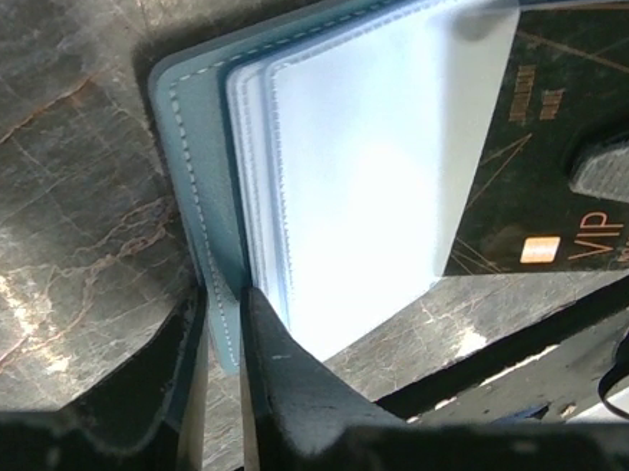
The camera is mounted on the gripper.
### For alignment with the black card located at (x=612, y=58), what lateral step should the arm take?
3.0 in to the right

